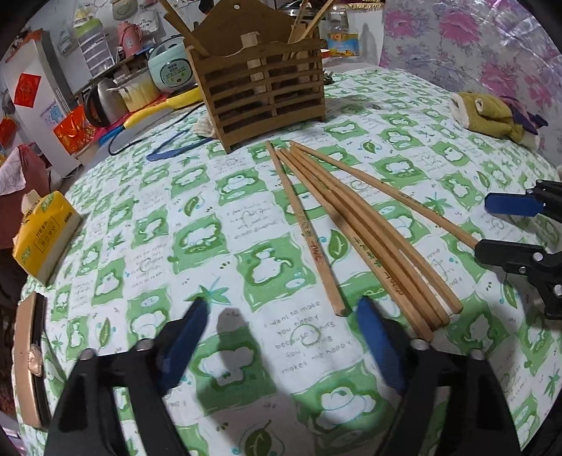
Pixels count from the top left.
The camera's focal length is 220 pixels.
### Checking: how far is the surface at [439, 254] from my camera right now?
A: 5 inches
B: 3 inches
A

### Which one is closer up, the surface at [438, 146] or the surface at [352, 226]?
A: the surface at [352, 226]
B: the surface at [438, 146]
A

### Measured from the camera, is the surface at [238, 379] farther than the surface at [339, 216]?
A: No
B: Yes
A

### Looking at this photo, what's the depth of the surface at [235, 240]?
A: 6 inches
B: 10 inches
A

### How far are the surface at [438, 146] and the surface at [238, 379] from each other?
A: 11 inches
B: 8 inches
A

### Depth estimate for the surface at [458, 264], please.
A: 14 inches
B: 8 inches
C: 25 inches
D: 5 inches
D

